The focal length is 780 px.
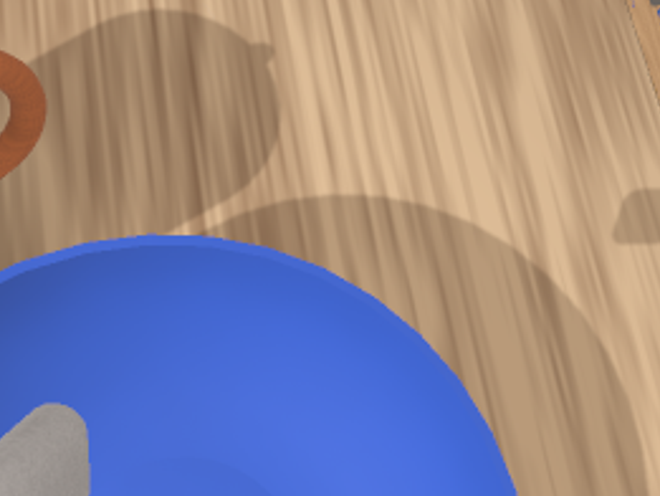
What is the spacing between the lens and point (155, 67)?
0.973ft

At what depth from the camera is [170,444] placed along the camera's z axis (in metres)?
0.251

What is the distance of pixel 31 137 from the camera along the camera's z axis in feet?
0.809

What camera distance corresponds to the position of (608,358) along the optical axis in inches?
11.02

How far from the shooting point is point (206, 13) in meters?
0.306

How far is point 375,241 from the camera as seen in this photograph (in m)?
0.284

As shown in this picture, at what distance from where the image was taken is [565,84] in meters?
0.315

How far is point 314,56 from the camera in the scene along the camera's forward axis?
0.305m

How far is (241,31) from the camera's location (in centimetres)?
30.5
